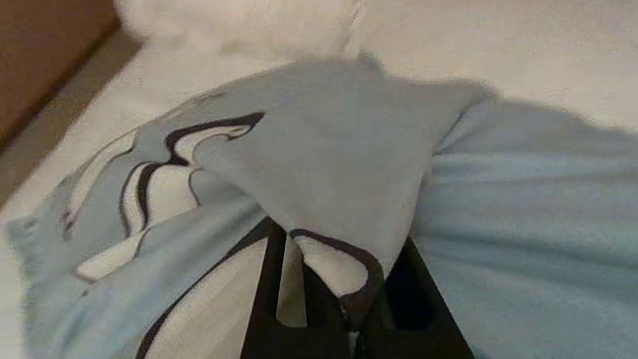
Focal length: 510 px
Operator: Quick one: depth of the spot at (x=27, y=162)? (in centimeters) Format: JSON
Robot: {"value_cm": 160.4}
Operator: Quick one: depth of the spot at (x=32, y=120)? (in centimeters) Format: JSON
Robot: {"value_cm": 171.7}
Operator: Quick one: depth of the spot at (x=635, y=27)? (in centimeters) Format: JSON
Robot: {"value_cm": 73.9}
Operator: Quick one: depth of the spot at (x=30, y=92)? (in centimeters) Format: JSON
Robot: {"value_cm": 169.5}
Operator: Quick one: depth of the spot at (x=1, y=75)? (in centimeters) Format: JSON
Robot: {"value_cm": 156.7}
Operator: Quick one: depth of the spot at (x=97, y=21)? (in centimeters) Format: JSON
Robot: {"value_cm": 199.8}
